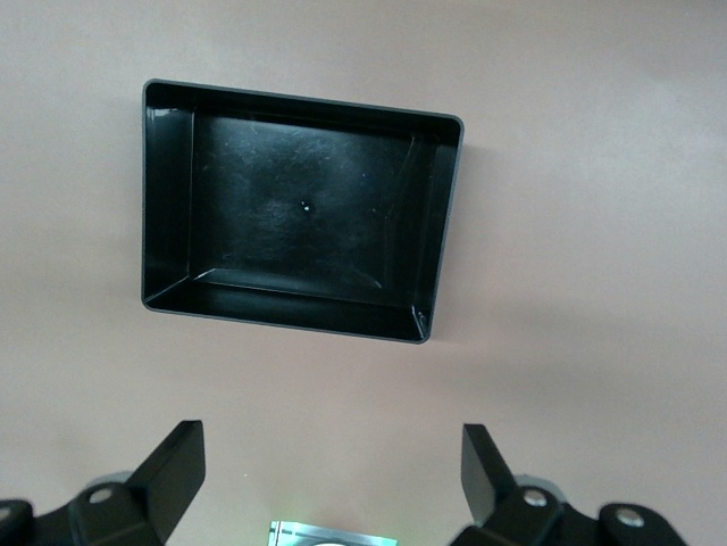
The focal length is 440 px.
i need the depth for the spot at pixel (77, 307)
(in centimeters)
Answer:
That's 59.5 centimeters.
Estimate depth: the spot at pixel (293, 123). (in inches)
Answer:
That's 21.1 inches.
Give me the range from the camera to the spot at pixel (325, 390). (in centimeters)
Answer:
Close to 61.2 centimeters.
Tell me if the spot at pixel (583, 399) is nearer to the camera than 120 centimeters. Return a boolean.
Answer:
True
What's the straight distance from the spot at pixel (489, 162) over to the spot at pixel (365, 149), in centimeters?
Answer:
Approximately 15.3 centimeters.
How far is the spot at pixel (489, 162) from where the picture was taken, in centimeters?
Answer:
Estimated at 54.1 centimeters.
